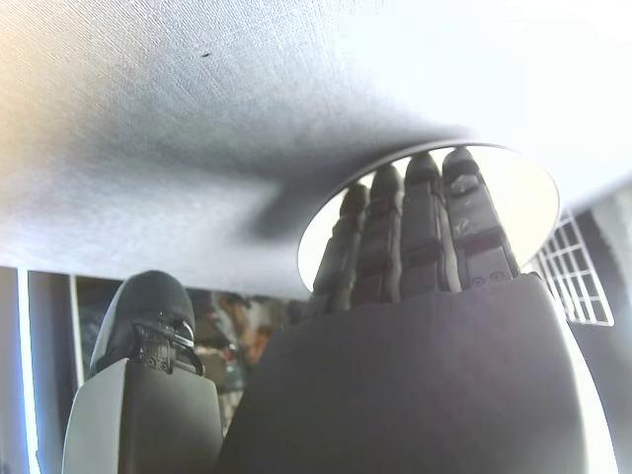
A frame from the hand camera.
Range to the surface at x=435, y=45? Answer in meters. That's 0.104 m.
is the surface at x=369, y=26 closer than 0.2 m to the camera yep
